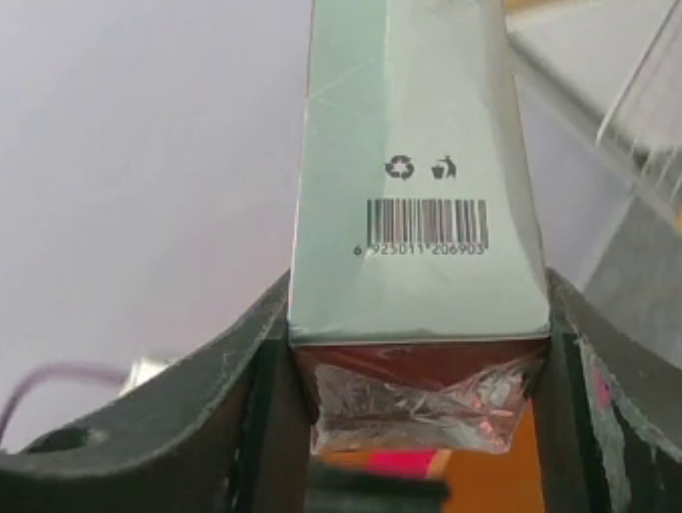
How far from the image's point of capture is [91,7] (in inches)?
29.70

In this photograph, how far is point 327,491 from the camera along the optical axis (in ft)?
1.335

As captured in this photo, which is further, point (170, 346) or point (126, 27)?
point (170, 346)

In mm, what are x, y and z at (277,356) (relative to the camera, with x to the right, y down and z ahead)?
(-8, 13, 108)

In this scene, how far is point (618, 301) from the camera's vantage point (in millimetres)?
813

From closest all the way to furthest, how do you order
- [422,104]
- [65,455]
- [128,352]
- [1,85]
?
[65,455] < [422,104] < [1,85] < [128,352]

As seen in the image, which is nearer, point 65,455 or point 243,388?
point 65,455

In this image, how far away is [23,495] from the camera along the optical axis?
0.156ft

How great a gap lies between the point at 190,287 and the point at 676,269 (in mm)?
488

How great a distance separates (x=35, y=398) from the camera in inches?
31.43

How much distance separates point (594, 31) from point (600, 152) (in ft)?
0.713

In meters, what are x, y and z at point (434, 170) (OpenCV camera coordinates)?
(0.016, -0.014, 0.131)

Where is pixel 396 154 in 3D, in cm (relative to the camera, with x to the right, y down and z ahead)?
(1.0, -1.7, 13.3)

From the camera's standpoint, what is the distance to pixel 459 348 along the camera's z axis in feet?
0.392

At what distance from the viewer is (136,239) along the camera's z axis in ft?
2.621

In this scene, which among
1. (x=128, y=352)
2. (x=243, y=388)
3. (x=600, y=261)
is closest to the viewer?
(x=243, y=388)

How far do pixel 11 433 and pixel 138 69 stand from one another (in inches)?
14.24

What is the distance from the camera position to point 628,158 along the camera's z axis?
3.087 feet

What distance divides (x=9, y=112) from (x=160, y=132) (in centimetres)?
13.3

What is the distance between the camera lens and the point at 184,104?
2.600ft

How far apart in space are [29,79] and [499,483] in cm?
55.0

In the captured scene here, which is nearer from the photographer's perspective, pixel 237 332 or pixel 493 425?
pixel 237 332

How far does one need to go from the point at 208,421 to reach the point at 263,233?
0.758 metres
